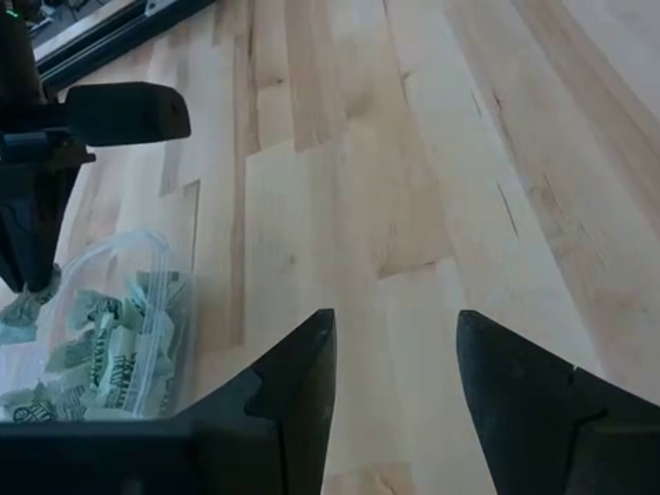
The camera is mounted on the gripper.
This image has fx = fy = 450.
<question>is the packet seen at (17, 308) left of the jaws
Write 1 for yes and 0 for no.</question>
<answer>1</answer>
